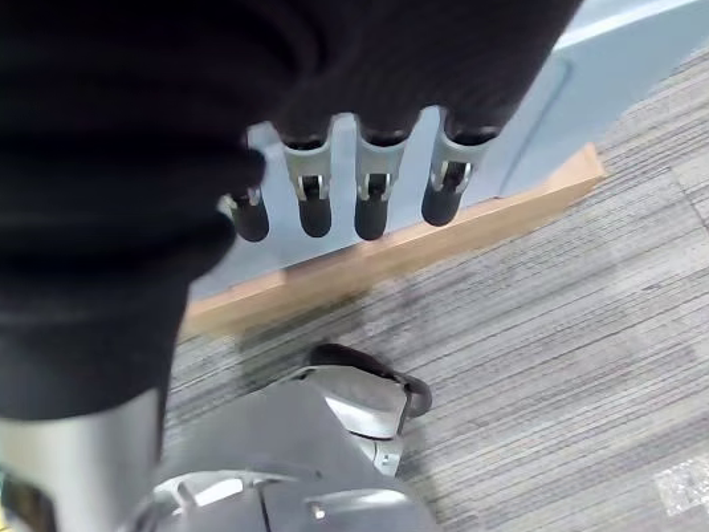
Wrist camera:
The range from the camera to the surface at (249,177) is 76 mm.
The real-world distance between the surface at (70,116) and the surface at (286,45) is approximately 33 mm.
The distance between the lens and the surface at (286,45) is 63 mm.
